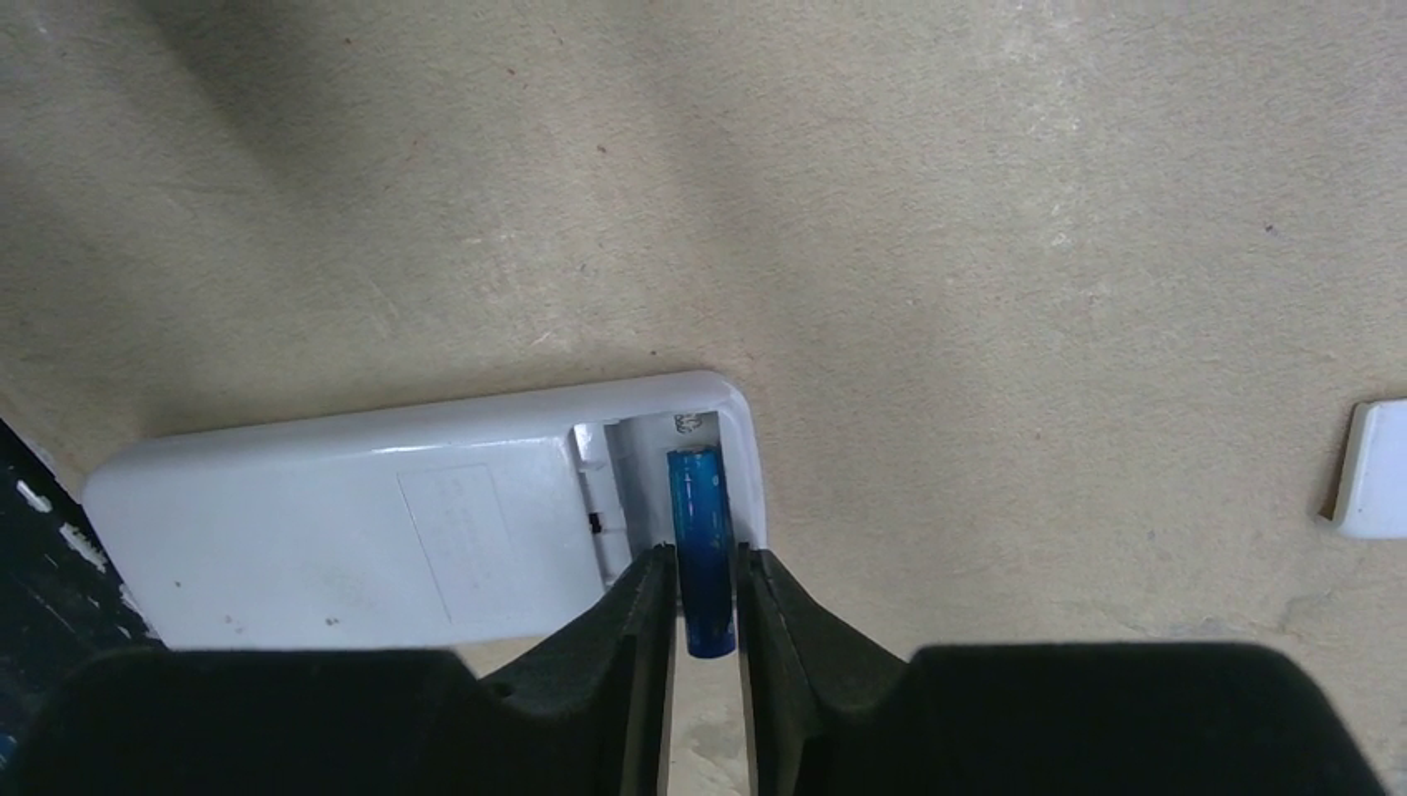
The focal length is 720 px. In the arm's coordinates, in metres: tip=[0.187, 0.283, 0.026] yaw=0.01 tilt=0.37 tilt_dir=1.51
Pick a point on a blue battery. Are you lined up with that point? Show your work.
Blue battery: at (696, 465)
Where the gripper would land: (707, 535)
Gap right in the image ≈ -0.002 m
Gap up in the image ≈ 0.018 m
Image right, in the arm's axes = (cos(yaw), sin(yaw)) = (cos(0.01), sin(0.01)) = (1.000, 0.010)
Image up, in the arm's axes = (-sin(yaw), cos(yaw)) = (-0.010, 1.000)
Move = gap right × image right + gap up × image up = -0.002 × (1.000, 0.010) + 0.018 × (-0.010, 1.000) = (-0.002, 0.018) m
Goal = tip + move = (0.187, 0.283) + (-0.002, 0.018) = (0.185, 0.301) m
Distance to move = √((-0.002)² + 0.018²) = 0.018 m
Lined up (within 0.02 m)? 0.018 < 0.02, so yes
